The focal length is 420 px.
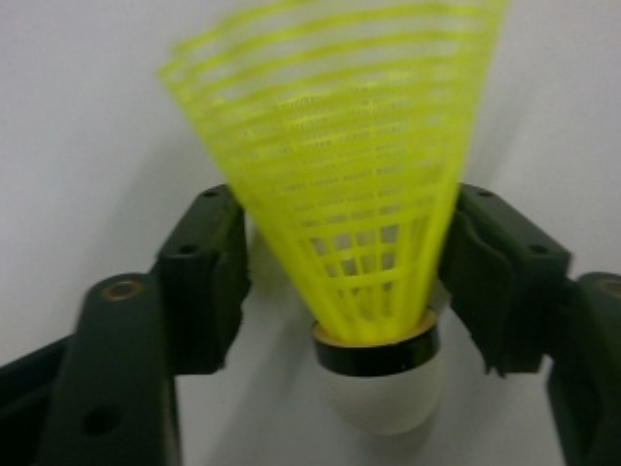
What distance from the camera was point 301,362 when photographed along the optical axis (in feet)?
0.352

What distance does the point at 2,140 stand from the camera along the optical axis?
0.120 m

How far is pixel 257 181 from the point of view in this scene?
0.077 metres

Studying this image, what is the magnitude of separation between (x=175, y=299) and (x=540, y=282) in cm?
5.9

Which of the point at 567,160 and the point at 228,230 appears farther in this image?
the point at 567,160

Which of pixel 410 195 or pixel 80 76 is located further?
pixel 80 76

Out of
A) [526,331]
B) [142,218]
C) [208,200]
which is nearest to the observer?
[526,331]

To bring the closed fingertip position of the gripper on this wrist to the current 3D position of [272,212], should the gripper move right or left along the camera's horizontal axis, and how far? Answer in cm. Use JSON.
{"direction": "left", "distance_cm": 1.8}

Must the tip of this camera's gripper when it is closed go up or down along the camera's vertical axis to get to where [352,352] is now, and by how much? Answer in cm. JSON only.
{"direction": "down", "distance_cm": 2.0}

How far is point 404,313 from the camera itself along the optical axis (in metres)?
0.079

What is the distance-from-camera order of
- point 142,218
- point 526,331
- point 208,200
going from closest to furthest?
point 526,331
point 208,200
point 142,218

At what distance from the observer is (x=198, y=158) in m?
0.116

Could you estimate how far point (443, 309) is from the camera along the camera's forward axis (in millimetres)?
101

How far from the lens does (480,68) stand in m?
0.111

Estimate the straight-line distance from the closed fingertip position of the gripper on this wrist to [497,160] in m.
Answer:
0.045

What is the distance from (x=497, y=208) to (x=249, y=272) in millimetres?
61

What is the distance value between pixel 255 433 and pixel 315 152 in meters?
0.073

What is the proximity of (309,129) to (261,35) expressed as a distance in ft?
0.167

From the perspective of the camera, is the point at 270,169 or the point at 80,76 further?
the point at 80,76

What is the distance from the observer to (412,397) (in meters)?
0.081

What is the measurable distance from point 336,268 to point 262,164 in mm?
23

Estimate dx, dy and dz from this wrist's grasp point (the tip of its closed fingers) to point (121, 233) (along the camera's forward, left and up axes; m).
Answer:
(0.003, 0.062, 0.002)

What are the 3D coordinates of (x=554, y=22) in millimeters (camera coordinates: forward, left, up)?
(116, -68, 59)

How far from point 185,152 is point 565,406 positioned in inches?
4.06

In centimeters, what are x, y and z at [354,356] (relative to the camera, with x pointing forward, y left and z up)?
(7.8, -0.8, -2.3)

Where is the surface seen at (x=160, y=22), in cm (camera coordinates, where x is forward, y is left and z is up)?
(12.2, 4.4, 6.1)

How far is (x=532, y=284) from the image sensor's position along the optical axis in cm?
6.6
